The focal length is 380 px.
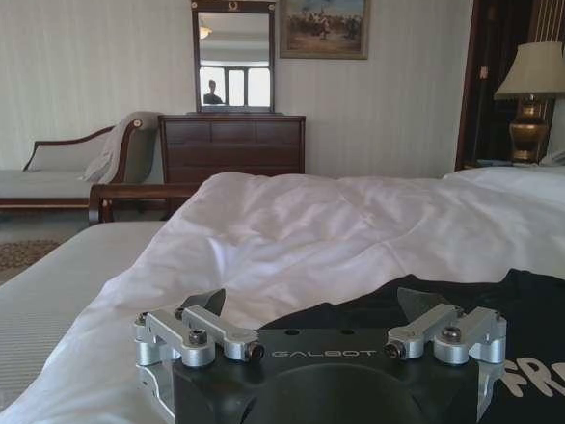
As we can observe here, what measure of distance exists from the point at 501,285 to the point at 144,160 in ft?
9.738

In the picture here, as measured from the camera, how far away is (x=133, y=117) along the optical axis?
2.748 m

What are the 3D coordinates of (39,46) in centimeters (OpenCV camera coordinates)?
(-205.5, -139.8, 322.6)

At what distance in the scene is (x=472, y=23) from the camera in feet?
10.937

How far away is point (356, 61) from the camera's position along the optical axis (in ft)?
11.290

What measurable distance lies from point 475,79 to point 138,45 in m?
3.037

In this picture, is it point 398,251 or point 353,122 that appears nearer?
point 398,251

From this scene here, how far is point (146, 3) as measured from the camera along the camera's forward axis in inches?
126.11

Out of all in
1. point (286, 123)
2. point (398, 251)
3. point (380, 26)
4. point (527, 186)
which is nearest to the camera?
point (398, 251)

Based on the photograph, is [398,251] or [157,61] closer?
[398,251]

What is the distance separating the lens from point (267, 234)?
0.823m

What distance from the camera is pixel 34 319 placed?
0.831m

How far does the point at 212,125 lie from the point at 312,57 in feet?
3.791

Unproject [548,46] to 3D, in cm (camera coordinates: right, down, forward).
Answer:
(156.7, -97.6, 217.8)

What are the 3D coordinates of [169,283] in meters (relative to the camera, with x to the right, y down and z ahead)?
(-0.160, 0.101, 0.541)

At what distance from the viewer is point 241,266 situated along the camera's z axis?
67.9 cm

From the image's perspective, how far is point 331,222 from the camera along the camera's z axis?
92.3cm

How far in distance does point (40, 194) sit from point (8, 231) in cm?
41.5

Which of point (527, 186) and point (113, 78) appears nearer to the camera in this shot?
point (527, 186)

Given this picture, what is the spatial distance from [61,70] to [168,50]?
3.053 ft

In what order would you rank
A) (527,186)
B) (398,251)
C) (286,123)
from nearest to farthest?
(398,251) → (527,186) → (286,123)

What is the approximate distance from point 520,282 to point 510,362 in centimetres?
22.3

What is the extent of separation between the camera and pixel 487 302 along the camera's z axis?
0.536m
